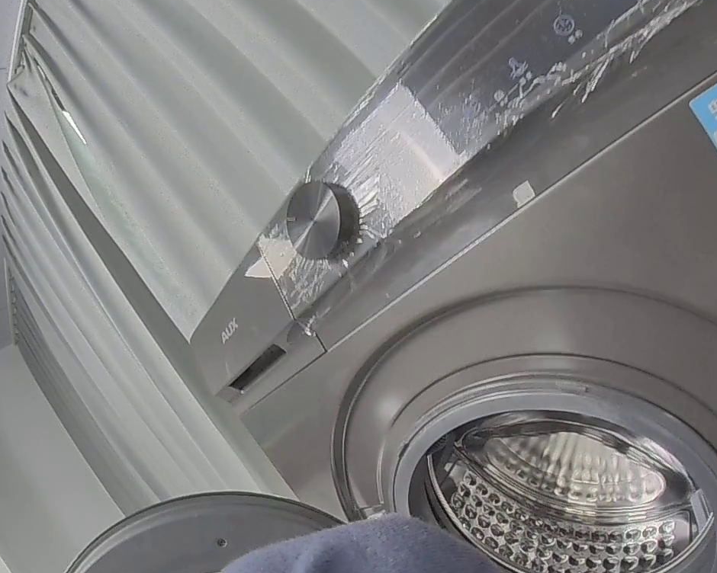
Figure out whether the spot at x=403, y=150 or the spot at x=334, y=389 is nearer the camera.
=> The spot at x=403, y=150
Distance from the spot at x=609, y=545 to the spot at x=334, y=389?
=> 0.460 m
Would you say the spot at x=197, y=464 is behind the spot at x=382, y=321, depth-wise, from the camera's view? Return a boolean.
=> True
